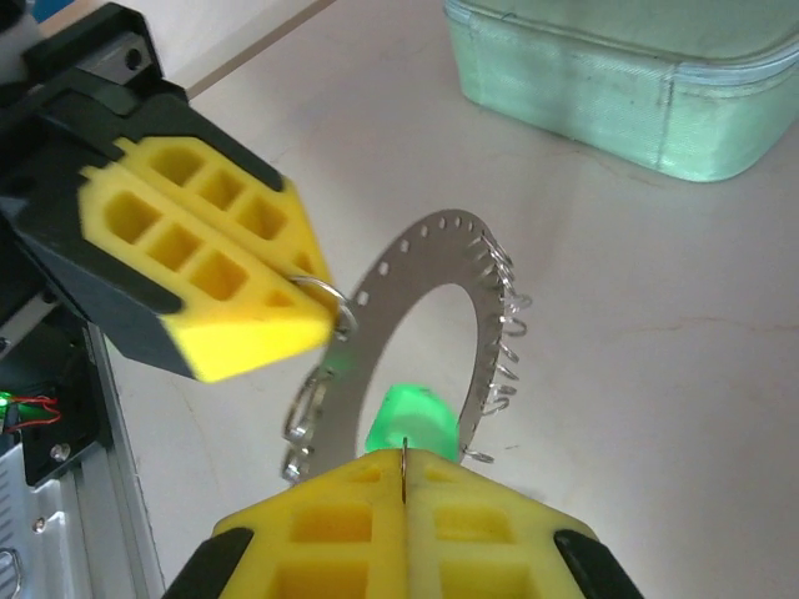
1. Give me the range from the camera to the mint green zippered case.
10.9 inches
